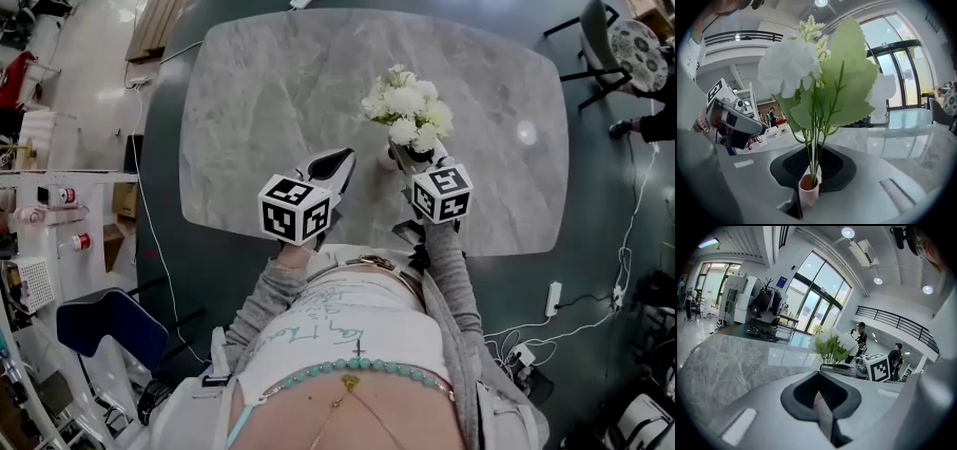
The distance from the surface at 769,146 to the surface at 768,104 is 580.5cm.
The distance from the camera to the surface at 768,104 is 490.4cm.
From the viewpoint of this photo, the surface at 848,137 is 34.7cm away.
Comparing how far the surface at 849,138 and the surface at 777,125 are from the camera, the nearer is the surface at 849,138.
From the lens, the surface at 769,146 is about 42.8cm away.
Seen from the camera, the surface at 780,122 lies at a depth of 327.4cm.
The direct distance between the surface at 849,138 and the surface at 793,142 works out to 38.0cm.
